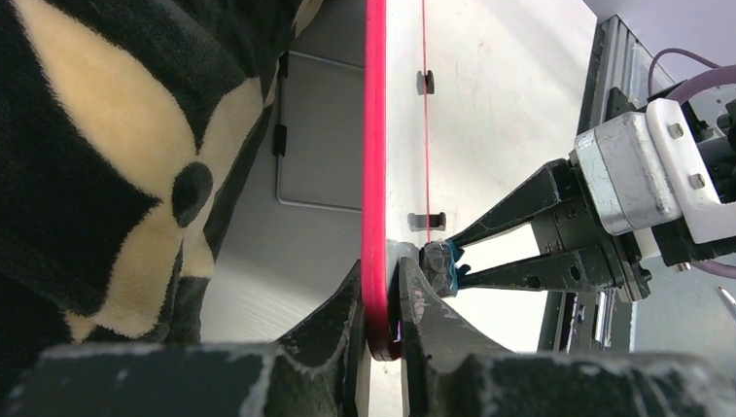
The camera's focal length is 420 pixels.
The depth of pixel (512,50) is 0.595 m.
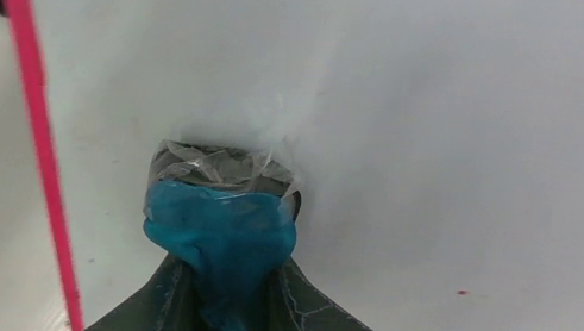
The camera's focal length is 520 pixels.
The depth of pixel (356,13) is 0.105 m.
